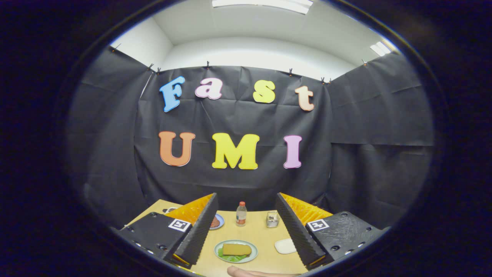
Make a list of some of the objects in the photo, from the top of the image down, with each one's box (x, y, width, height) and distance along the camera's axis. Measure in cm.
- blue foam letter: [160, 76, 25, 36]; 89.3 cm
- purple foam letter: [195, 78, 28, 22]; 92.3 cm
- yellow foam letter: [253, 80, 22, 23]; 97.1 cm
- orange foam letter: [294, 86, 20, 25]; 101.1 cm
- orange foam letter: [158, 131, 37, 35]; 85.3 cm
- yellow foam letter: [212, 133, 47, 37]; 94.4 cm
- purple foam letter: [283, 135, 19, 34]; 96.9 cm
- plastic bottle: [236, 201, 11, 26]; 57.8 cm

